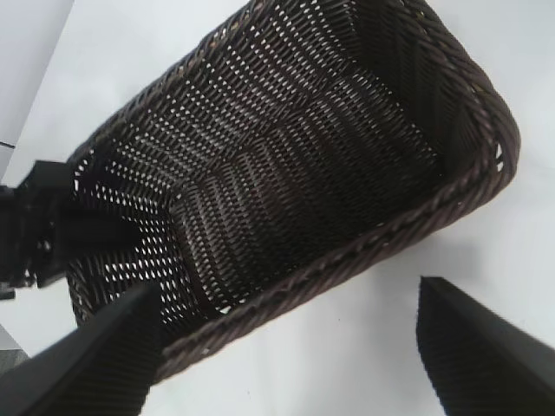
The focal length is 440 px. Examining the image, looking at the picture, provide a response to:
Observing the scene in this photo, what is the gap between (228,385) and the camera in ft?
1.041

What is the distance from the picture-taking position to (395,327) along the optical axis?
27.2cm

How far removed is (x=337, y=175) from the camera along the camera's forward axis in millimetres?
304

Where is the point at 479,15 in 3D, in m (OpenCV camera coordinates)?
(0.131, -0.120, 0.295)

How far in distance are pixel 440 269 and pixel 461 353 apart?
0.180 m

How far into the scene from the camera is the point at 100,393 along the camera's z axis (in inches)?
3.38

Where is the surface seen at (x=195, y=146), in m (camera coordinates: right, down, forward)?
(-0.063, -0.039, 0.337)

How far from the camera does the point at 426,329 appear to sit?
11.5 centimetres

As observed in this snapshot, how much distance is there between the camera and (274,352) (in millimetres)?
306

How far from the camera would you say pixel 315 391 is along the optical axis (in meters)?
0.285

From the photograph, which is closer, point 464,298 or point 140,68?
point 464,298

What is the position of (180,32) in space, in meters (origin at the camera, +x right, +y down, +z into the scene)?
(-0.097, -0.163, 0.441)

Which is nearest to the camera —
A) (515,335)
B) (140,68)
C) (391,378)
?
(515,335)

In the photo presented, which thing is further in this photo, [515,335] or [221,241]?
[221,241]

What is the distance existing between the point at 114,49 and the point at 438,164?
37.7 centimetres

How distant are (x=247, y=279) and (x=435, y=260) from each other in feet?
0.418

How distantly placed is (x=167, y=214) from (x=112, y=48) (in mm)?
237

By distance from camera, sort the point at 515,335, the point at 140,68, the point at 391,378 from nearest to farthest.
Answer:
the point at 515,335, the point at 391,378, the point at 140,68

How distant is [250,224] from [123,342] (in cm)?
23.3

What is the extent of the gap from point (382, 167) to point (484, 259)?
81mm

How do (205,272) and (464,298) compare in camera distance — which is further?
(205,272)

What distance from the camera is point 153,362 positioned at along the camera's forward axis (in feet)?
0.374

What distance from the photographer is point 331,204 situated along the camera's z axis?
300mm
